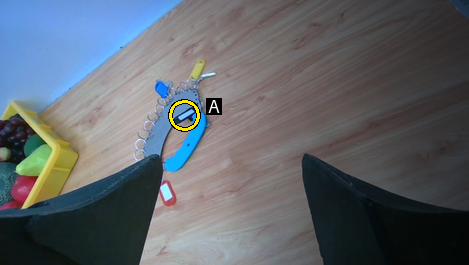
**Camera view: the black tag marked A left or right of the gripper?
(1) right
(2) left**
(2) left

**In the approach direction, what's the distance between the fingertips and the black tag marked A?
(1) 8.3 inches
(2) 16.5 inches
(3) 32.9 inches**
(1) 8.3 inches

